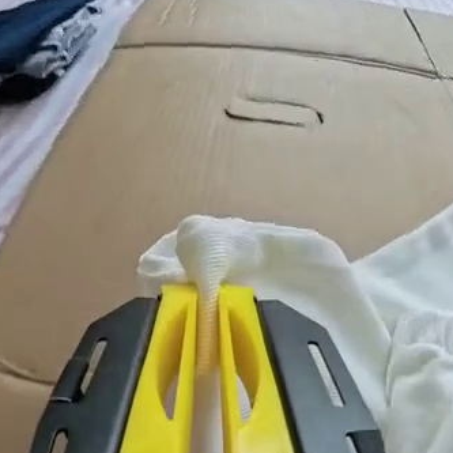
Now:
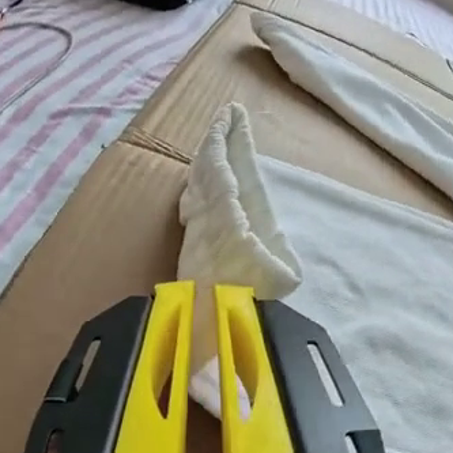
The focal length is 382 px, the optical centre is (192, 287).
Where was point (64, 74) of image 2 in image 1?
out of view
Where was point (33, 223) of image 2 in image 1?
out of view
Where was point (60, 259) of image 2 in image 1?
out of view
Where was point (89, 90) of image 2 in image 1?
out of view
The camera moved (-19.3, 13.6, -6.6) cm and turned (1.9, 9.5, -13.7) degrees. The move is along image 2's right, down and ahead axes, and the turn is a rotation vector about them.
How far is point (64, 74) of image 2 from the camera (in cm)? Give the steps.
In image 1: out of view, so can't triangulate
Depth by eye ≈ 37.2 cm
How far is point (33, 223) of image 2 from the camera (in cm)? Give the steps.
In image 1: out of view, so can't triangulate
Depth by eye ≈ 27.0 cm
